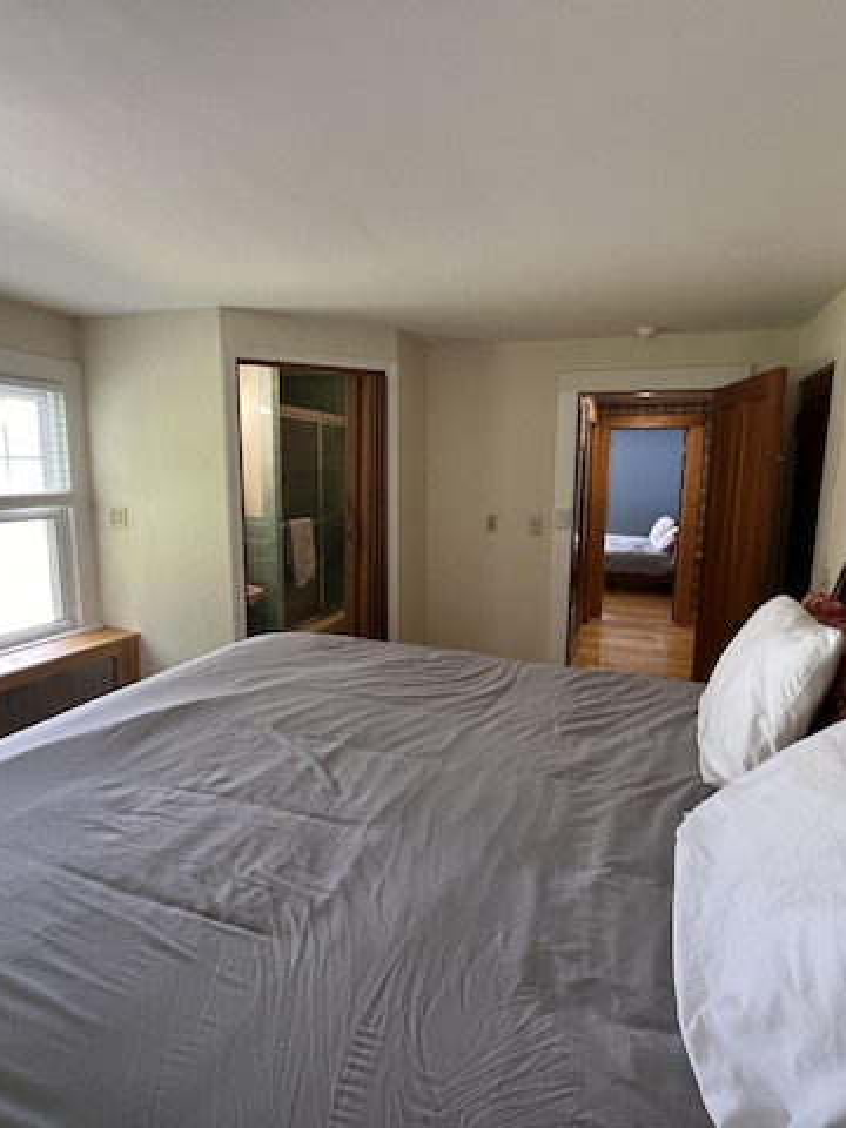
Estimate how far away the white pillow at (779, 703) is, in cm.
116.3
